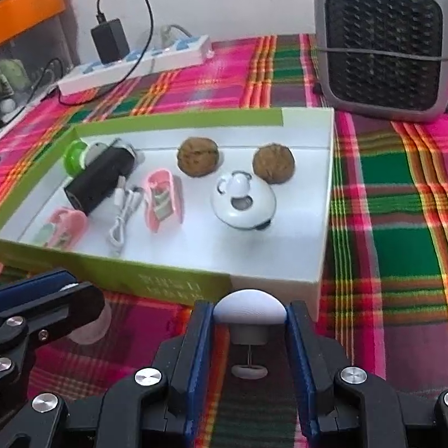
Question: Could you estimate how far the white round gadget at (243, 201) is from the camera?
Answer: roughly 0.201 meters

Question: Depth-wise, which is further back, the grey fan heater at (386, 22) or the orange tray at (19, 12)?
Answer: the orange tray

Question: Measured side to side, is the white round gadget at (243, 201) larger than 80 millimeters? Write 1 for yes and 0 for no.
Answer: 0

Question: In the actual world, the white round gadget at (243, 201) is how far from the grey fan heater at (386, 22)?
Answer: roughly 0.175 meters

